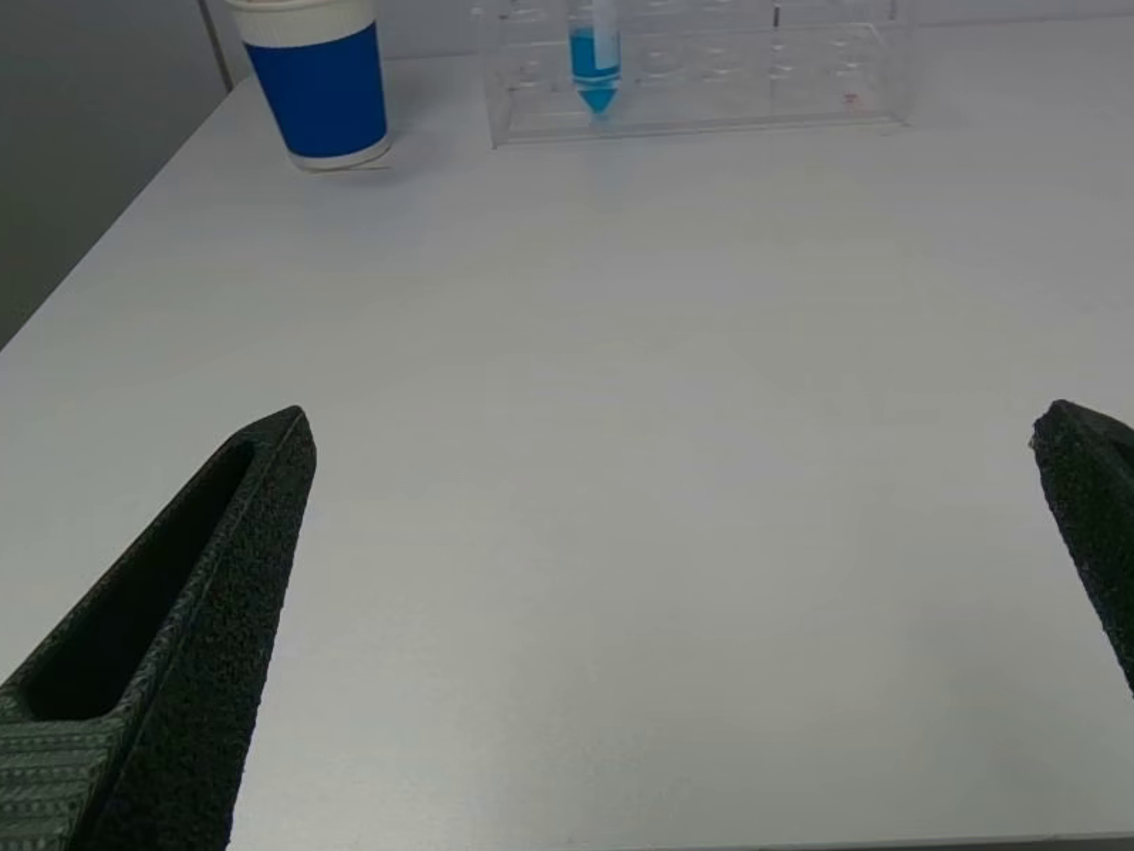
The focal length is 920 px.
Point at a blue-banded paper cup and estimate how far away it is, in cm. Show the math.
Pixel: (303, 6)
Edges: (255, 73), (380, 60)
Apparent size = √((380 − 255)² + (73 − 60)²) = 126 px
Actual size ≈ 6.6 cm
Depth = focal length × actual size / apparent size = 920 × 6.6 / 126 = 48.2 cm
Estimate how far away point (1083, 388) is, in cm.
32.5
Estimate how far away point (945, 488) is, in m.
0.29
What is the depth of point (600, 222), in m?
0.45
